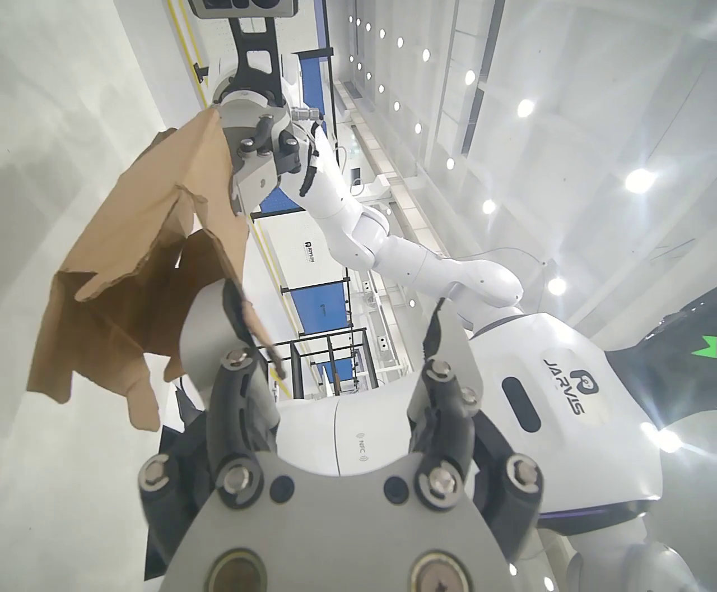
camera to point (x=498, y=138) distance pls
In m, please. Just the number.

4.18

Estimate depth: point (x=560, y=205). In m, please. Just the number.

3.60

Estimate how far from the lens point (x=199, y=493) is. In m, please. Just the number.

0.07

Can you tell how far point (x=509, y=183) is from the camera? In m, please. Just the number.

4.24

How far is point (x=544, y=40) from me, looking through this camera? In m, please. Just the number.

3.08

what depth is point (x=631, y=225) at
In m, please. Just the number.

2.89

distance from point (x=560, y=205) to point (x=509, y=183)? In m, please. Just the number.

0.93

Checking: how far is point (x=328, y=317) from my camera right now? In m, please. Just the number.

4.39

